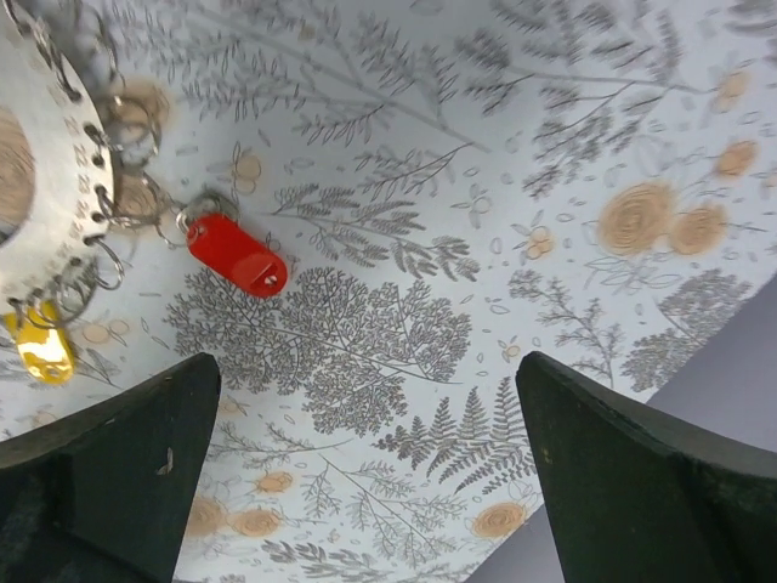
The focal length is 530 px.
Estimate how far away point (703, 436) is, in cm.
8.6
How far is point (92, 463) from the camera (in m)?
0.082
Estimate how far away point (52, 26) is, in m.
0.176
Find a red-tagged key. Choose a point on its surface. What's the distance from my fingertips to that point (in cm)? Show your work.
Where the fingertips would meet: pixel (367, 362), depth ≈ 14.9 cm
Red-tagged key: pixel (237, 255), depth ≈ 22.6 cm
Forward = object depth − fingertip depth = 22.6 − 14.9 = 7.7 cm
Right of the fingertips ≈ -5.6 cm
Down from the fingertips ≈ -3.6 cm
Distance = √(forward² + right² + down²) = √(7.7² + (-5.6)² + (-3.6)²) = 10.2 cm
